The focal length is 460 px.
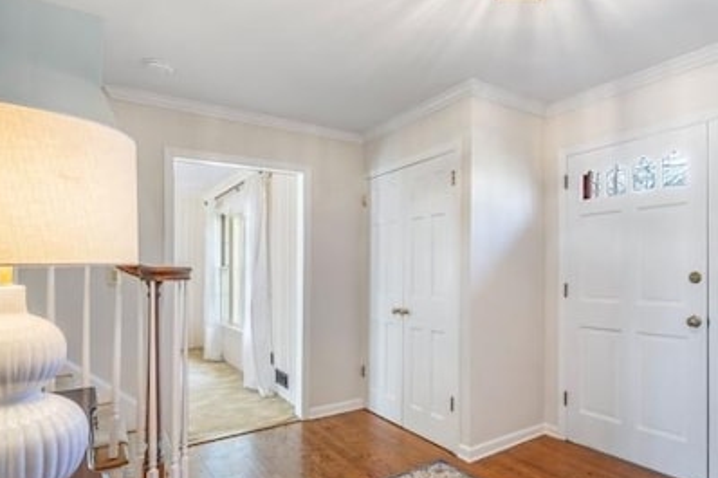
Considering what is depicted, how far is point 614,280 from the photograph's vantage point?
104 inches

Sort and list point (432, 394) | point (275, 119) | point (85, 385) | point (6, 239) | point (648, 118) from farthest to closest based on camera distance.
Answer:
point (275, 119), point (432, 394), point (648, 118), point (85, 385), point (6, 239)

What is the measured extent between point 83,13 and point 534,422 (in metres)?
3.41

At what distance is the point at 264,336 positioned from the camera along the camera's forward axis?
15.2 feet

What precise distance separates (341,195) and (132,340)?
1.83m

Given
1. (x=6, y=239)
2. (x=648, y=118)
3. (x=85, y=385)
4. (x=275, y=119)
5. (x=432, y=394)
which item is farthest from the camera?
(x=275, y=119)

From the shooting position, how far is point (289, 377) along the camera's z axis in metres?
4.14

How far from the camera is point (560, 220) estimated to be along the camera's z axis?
3.02 m

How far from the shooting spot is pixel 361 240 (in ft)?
13.1

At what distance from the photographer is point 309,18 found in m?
2.31

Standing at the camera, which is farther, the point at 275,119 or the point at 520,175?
the point at 275,119

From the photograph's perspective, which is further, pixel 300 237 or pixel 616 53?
pixel 300 237

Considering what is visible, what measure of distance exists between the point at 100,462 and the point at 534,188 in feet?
9.57

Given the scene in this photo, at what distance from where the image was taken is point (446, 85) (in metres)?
2.95

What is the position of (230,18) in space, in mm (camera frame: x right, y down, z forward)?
(-567, -1010, 2372)

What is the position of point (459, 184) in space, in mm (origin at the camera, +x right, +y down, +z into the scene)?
(667, -340, 2933)

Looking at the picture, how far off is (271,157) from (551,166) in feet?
6.83

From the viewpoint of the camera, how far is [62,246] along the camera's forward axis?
0.82 meters

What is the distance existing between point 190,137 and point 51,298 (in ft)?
5.52

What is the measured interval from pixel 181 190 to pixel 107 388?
445 centimetres

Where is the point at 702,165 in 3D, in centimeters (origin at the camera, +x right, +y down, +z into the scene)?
(186, -40, 226)

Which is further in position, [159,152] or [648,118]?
[159,152]

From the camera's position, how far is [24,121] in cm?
82
